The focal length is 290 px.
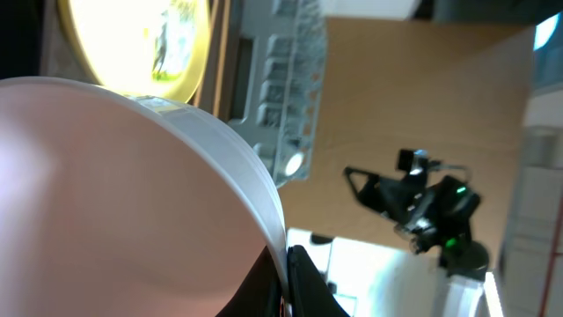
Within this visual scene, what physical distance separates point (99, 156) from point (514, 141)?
1200mm

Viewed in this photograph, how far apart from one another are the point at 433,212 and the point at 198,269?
477 mm

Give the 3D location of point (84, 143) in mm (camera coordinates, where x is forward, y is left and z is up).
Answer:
(113, 79, 6)

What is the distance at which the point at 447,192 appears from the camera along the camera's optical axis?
0.495 metres

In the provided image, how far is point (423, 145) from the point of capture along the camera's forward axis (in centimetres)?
101.7

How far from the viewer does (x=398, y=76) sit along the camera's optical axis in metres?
1.012

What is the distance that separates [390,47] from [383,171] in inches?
17.36

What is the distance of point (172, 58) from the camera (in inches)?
11.80

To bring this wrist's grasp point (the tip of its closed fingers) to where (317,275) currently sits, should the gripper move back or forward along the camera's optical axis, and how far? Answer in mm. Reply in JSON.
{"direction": "back", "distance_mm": 25}

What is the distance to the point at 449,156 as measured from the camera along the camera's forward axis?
994 mm

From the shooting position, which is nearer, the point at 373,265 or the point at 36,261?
the point at 36,261

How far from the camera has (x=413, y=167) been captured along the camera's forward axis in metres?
0.482

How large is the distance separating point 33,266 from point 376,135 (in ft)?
3.354

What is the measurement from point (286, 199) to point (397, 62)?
0.641m

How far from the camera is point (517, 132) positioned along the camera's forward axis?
954 millimetres

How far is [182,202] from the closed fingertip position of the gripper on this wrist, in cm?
5.9

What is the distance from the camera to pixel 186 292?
13.2cm

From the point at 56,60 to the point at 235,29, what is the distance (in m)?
0.319

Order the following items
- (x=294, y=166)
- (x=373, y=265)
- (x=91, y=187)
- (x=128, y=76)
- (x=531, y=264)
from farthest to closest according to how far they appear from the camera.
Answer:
(x=531, y=264) > (x=373, y=265) > (x=294, y=166) > (x=128, y=76) > (x=91, y=187)

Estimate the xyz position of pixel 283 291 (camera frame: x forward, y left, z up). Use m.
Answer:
(0.072, 0.000, -0.034)

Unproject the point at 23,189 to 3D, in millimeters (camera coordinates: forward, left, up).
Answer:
(112, 103, -12)

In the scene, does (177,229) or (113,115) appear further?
(177,229)

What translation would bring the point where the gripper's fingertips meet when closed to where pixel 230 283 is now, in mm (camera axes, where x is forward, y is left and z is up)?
(34, 23, -23)

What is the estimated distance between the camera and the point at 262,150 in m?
0.503

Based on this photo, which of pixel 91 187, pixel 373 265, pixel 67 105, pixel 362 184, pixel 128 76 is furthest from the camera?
pixel 373 265

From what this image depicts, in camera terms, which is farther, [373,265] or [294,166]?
[373,265]

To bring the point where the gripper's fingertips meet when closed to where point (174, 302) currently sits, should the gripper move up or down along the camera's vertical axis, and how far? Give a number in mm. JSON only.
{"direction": "down", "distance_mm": 32}
